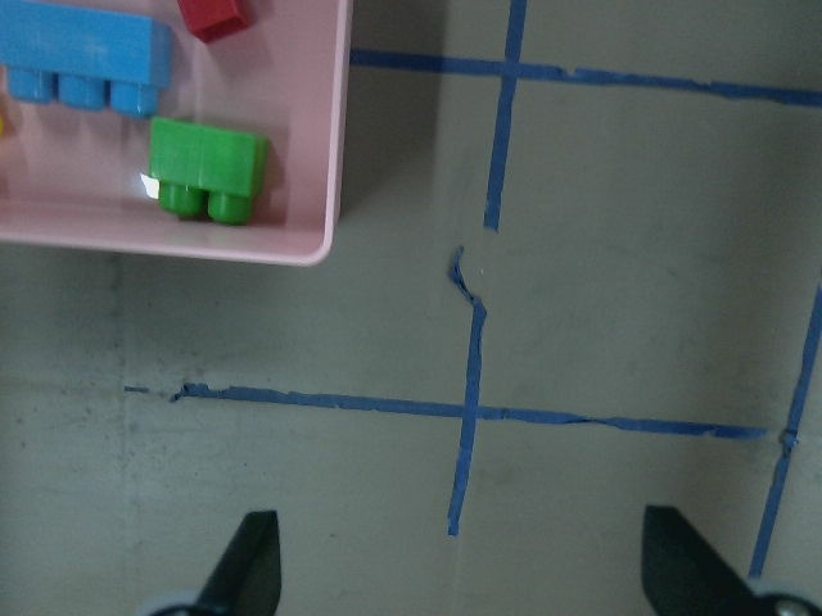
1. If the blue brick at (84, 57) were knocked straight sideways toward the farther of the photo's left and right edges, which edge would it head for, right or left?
right
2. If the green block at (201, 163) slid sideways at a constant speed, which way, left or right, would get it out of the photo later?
right
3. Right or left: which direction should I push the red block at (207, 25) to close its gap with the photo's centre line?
right
